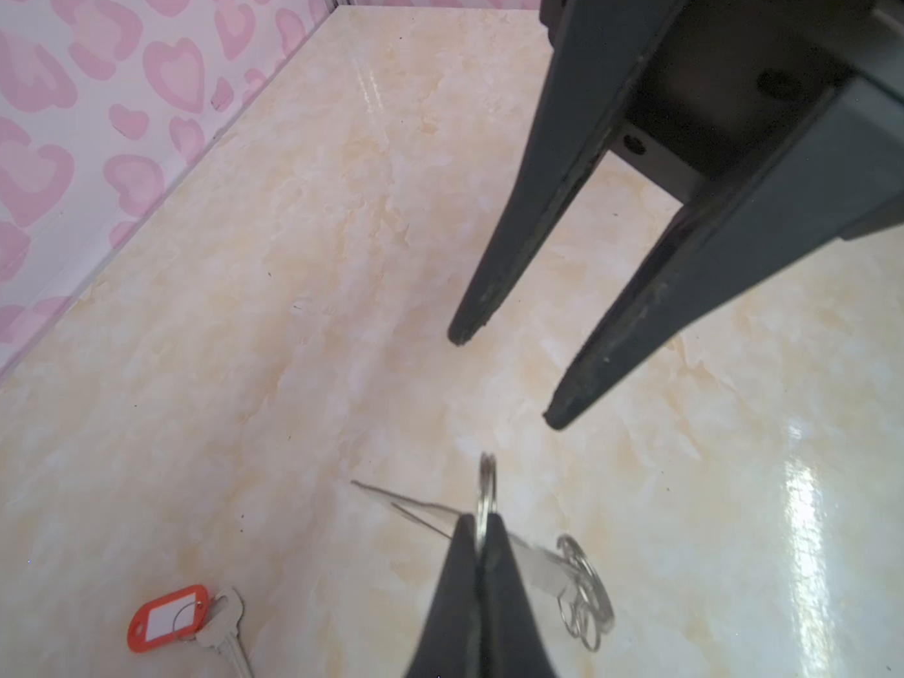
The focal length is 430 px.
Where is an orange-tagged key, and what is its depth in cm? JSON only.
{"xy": [167, 620], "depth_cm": 24.1}
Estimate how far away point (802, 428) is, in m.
0.256
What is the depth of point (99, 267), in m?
0.422
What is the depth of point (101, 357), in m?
0.351
